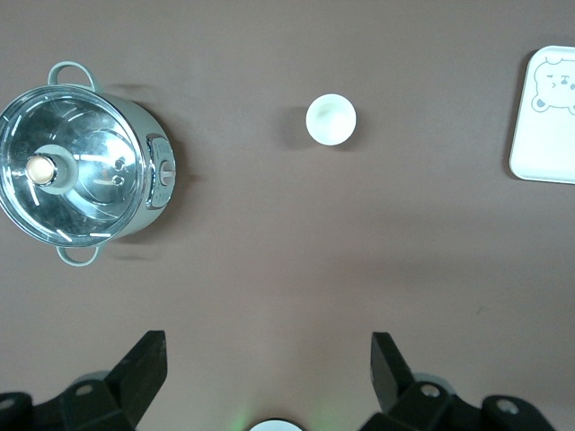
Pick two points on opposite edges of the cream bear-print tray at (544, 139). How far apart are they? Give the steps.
Real size ≈ 21.9 cm
Edges: (542, 48), (542, 180)
Size in the image = 180 − 48 = 132 px
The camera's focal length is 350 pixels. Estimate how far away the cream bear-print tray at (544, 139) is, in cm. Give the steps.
Distance = focal length × real size ÷ size in the image = 350 × 21.9 ÷ 132 = 58.1 cm
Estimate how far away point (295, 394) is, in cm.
70.3
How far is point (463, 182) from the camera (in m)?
0.620
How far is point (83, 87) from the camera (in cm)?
50.6
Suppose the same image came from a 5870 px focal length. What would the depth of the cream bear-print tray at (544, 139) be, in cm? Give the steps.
Distance = focal length × real size ÷ size in the image = 5870 × 21.9 ÷ 132 = 973.9 cm
